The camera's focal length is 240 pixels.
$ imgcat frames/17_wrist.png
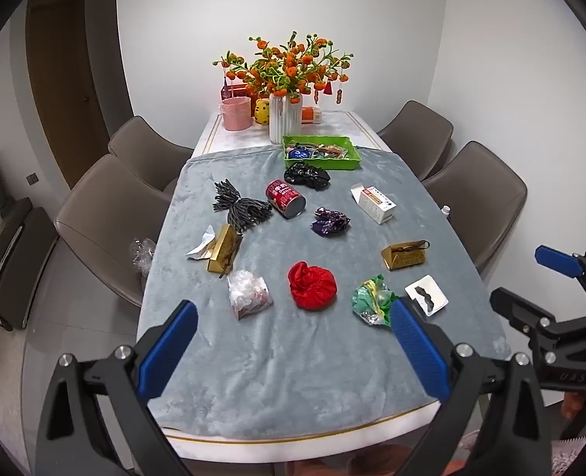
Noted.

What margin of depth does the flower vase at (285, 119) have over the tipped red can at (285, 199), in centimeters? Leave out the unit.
19.9
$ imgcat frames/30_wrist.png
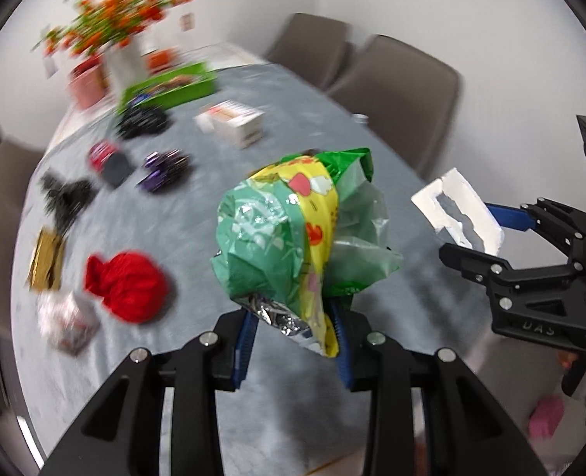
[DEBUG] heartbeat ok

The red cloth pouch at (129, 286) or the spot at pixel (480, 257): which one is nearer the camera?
spot at pixel (480, 257)
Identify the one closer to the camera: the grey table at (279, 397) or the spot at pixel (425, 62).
grey table at (279, 397)
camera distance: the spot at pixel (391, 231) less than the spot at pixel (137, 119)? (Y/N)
Y.
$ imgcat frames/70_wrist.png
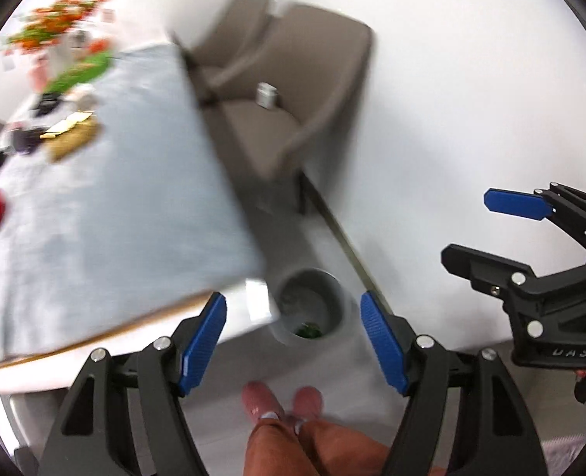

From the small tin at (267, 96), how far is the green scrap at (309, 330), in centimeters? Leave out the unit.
87.3
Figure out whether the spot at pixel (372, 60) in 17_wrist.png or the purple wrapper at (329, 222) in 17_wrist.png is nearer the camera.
purple wrapper at (329, 222) in 17_wrist.png
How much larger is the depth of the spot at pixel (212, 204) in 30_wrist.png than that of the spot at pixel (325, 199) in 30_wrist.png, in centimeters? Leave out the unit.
22.3
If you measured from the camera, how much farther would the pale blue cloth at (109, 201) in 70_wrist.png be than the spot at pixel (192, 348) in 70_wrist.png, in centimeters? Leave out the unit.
13.6
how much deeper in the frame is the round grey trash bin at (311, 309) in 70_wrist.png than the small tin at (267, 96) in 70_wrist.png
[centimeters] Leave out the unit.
14.7
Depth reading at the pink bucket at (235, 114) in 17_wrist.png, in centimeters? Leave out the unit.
87.0
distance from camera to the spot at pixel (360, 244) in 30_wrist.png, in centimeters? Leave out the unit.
9.4
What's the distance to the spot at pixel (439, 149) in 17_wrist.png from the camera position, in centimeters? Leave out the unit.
93.8
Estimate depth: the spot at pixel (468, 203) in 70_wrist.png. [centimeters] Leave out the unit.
44.8
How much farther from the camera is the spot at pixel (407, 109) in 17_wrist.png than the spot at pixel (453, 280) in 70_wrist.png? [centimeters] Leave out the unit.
52.2
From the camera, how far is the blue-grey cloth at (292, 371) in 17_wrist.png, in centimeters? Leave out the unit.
34.1
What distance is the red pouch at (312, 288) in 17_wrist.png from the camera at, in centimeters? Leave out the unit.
38.6
